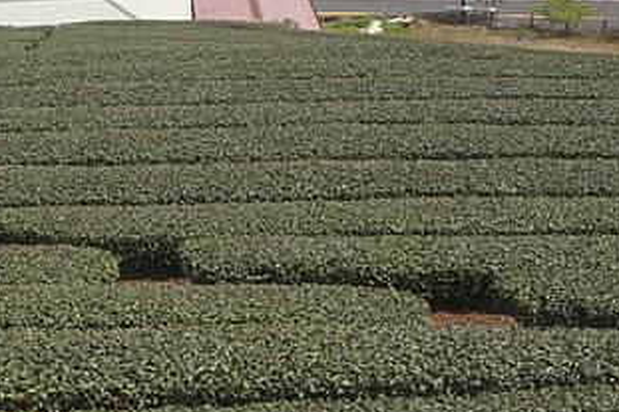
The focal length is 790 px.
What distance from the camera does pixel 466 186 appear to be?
1277 cm

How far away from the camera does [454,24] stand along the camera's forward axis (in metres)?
33.0

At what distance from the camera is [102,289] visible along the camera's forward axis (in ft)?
32.1

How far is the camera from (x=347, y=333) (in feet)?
28.1

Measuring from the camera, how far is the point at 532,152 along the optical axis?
46.1 ft

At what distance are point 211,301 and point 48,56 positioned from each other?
12976mm

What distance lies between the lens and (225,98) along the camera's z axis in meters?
16.8

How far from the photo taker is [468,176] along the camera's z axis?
13037 mm

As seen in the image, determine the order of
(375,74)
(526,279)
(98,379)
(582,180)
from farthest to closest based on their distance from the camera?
(375,74)
(582,180)
(526,279)
(98,379)

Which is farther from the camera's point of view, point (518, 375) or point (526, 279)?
point (526, 279)

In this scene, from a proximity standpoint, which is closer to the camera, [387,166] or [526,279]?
[526,279]

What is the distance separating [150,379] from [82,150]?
7277 mm

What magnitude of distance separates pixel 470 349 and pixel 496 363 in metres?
0.31

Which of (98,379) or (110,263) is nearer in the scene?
(98,379)

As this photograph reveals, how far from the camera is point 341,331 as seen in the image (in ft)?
28.3

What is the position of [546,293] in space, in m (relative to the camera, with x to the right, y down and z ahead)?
(2.85, 1.06, 9.57)

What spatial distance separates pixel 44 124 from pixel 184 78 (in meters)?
3.82

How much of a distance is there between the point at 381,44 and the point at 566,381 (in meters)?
14.8

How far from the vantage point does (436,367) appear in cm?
801

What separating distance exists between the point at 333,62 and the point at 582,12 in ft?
44.3

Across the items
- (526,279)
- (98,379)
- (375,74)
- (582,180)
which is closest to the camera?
(98,379)

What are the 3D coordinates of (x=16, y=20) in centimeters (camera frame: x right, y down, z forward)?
(-1086, -686, 2896)

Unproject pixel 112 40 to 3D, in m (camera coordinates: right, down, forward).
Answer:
(-5.82, -4.87, 23.10)
